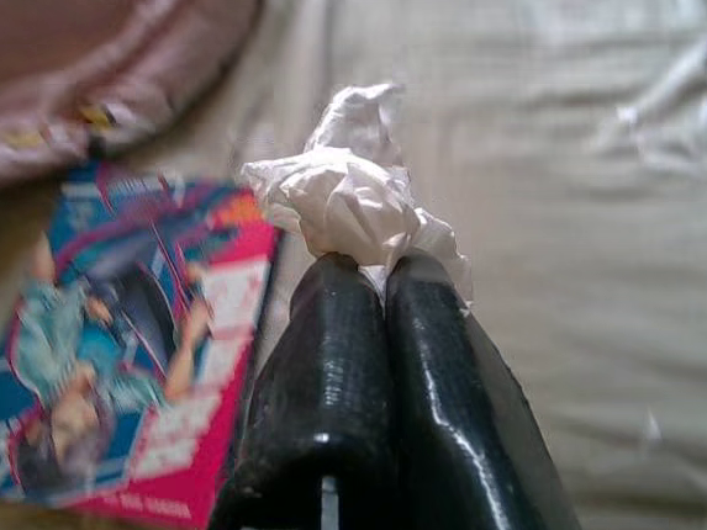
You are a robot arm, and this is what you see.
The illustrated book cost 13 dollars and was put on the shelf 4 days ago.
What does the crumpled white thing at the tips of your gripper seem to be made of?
It seems to be made of thin paper, like tissue.
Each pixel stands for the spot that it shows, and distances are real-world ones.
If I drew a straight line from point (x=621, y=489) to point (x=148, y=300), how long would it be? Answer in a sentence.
Measured in 3D, the distance from point (x=621, y=489) to point (x=148, y=300) is 11.8 inches.
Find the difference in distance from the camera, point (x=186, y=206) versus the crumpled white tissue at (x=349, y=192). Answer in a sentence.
Behind the crumpled white tissue at (x=349, y=192), at a greater camera distance, sits point (x=186, y=206), by 9.4 inches.
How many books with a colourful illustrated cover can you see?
I can see one book with a colourful illustrated cover.
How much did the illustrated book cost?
13 dollars
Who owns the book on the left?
I can't tell from the photo who owns the book.
